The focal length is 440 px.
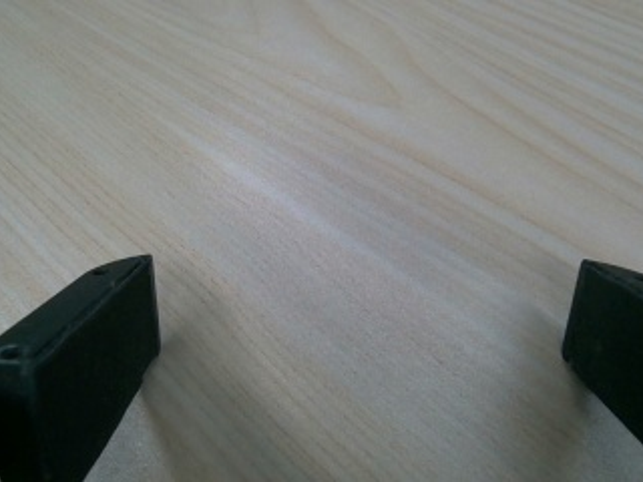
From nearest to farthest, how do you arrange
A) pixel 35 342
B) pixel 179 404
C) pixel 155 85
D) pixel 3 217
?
pixel 35 342, pixel 179 404, pixel 3 217, pixel 155 85

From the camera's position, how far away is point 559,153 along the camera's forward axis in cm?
12.4

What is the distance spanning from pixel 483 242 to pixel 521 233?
0.010 meters

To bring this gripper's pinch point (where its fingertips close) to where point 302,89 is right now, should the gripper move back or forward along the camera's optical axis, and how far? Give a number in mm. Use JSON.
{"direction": "forward", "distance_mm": 23}

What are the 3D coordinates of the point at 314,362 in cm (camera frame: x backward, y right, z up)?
(-9.7, -0.2, -2.7)

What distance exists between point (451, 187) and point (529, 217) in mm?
21

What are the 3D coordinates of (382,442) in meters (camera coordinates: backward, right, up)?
(-0.090, 0.013, -0.041)

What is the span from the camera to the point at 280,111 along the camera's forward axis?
131 mm

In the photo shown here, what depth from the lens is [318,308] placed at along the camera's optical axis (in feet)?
0.337

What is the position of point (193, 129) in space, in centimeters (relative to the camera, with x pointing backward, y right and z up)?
(-12.8, -3.7, 3.3)

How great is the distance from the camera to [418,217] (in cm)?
11.4

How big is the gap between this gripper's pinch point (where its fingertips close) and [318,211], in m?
0.017

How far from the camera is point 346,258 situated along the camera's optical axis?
0.357ft

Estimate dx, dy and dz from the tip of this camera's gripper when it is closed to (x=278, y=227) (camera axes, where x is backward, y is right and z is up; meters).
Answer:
(0.000, -0.019, 0.010)

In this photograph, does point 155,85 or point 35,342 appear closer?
point 35,342

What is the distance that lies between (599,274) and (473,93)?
7.6 centimetres

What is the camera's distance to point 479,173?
0.395ft

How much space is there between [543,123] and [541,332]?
0.212ft

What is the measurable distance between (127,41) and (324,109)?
7.3 cm

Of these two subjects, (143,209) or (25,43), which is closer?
(143,209)

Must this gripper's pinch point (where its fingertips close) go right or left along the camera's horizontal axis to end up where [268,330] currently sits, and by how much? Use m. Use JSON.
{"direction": "left", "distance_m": 0.020}

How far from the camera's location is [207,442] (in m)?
0.089

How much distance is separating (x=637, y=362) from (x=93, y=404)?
84 millimetres

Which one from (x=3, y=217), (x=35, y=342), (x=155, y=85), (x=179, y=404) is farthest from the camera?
(x=155, y=85)

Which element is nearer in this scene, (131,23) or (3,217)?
(3,217)

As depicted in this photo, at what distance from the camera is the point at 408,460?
88 mm

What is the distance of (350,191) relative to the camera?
0.386 ft
